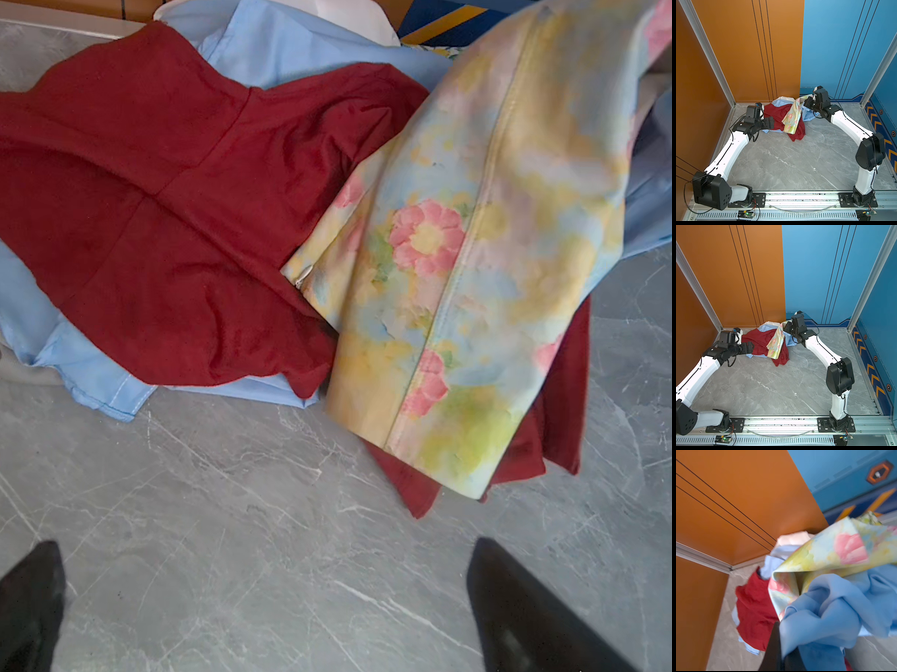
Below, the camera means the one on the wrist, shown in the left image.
<question>Range to the floral cloth located at (472, 232) (mm)? Number only.</question>
<answer>249</answer>
<question>How far am I from the red cloth located at (164, 199), measured at the fingertips (mm)? Number only.</question>
<answer>220</answer>
<question>Is the floral cloth located at (472, 232) left or right of the gripper, and by how much (mm)? Number only. Count right as positive.</question>
<answer>117</answer>
